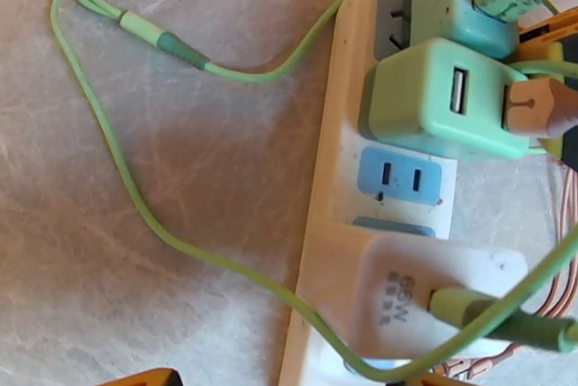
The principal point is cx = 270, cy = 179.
Work out the vector from the gripper's fingertips to the white plug, giving x, y, z in centimetres along the camera axes x right, y up, z backward.
(3.5, 2.2, -0.3)

How far is the bare socket from the fingertips along the camera's axes (x right, y up, z backward)? Express x, y, z in centimetres as the signed offset from the fingertips to it.
(4.1, 5.0, -4.7)

